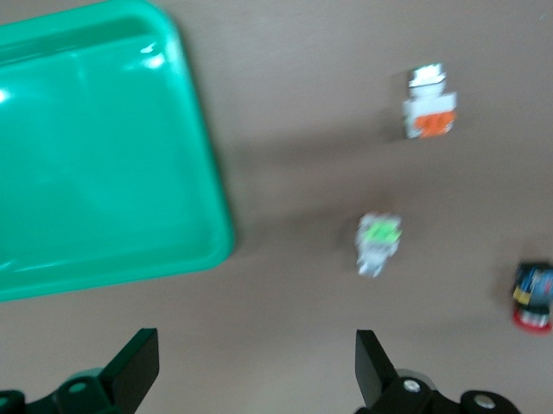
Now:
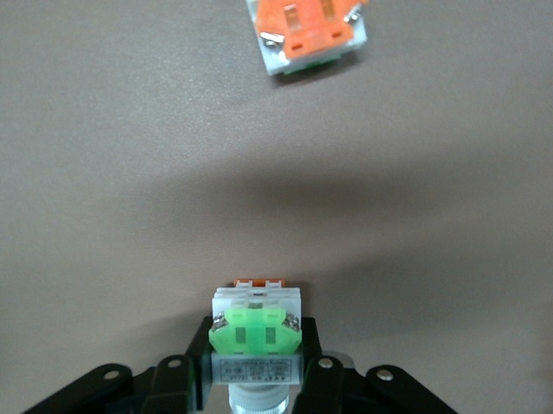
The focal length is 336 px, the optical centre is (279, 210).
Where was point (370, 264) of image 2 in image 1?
[431, 210]
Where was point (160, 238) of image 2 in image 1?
[346, 190]
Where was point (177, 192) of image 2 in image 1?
[358, 172]
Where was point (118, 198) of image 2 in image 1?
[333, 171]
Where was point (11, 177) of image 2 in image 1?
[291, 158]
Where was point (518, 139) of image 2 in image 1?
[502, 165]
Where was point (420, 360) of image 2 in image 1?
[443, 254]
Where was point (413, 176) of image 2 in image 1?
[456, 176]
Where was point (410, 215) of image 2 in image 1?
[452, 191]
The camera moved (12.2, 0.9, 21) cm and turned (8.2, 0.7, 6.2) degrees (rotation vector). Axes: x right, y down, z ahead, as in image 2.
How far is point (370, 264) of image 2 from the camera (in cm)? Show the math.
In image 1: (431, 210)
Lens distortion: small
With the camera's turn undone = (431, 210) rotated by (-8.2, -0.7, -6.2) degrees = (429, 242)
Shift in x = 429 - 370 = 59 px
Pixels from centre = 429 - 279 = 150 px
Depth = (focal length * move right - pixels from centre * move ahead) / shift = (336 * 12.2 - 150 * 21) / 59 = (4099.2 - 3150) / 59 = 949.2 / 59 = 16.1 cm
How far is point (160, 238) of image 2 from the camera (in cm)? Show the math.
In image 1: (346, 190)
Lens distortion: small
With the camera's turn undone = (346, 190) rotated by (-8.2, -0.7, -6.2) degrees = (342, 231)
Shift in x = 342 - 160 = 182 px
Pixels from centre = 342 - 279 = 63 px
Depth = (focal length * move right - pixels from centre * move ahead) / shift = (336 * 12.2 - 63 * 21) / 182 = (4099.2 - 1323) / 182 = 2776.2 / 182 = 15.3 cm
